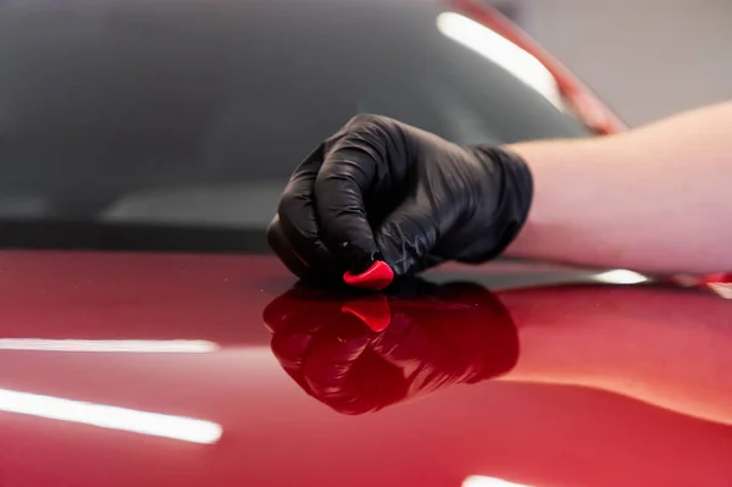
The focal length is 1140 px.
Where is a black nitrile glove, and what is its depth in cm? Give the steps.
Pixel: (397, 203)
Edges: (275, 217), (531, 188)
Apparent size = √((531 − 275)² + (217 − 188)²) = 258 px
Real size ≈ 15.0 cm
Distance from the camera = focal length × real size ÷ apparent size = 1140 × 15.0 ÷ 258 = 66.3 cm
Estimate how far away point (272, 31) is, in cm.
89.5
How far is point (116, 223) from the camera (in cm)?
77.7
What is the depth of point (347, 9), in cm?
92.1
